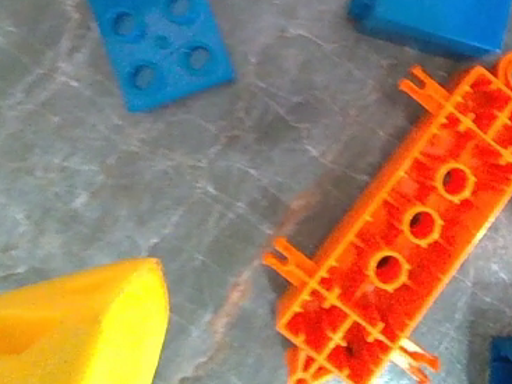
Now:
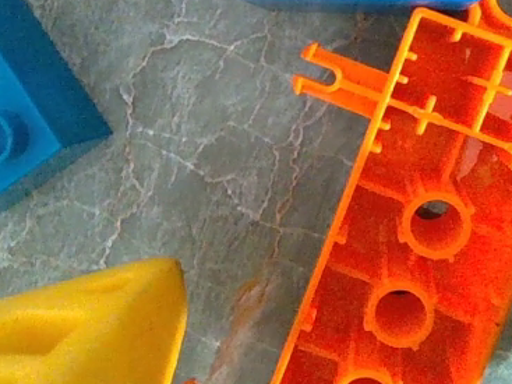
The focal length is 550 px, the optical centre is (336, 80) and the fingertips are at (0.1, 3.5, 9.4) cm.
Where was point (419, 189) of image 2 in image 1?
[449, 159]
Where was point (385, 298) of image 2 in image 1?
[416, 213]
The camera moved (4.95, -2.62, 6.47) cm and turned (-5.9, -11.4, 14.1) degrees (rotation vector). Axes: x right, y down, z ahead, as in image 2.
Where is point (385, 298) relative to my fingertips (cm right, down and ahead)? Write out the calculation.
Same point in image 1: (416, 213)
Lens distortion: small
With the camera's turn undone = (416, 213) rotated by (5.9, 11.4, -14.1) degrees = (554, 122)
Parallax in y = 122 - 298 = -176 px
Pixels from centre = 122 - 80 = 42 px
Depth = (focal length * move down - pixels from centre * move ahead) / parallax = (550 * (-2.62) - 42 * 6.47) / (-176) = (-1441 - 271.74) / (-176) = -1712.74 / (-176) = 9.7 cm
Right of the camera = (x - centre x) * depth / focal length = (385 - 336) * 9.7 / 550 = 0.9 cm
Down from the camera = (y - centre y) * depth / focal length = (298 - 80) * 9.7 / 550 = 3.8 cm
Offset = (right, down, depth) - fingertips = (0.9, 3.8, 9.7) - (0.1, 3.5, 9.4) = (0.8, 0.3, 0.3) cm
Between the fingers? yes
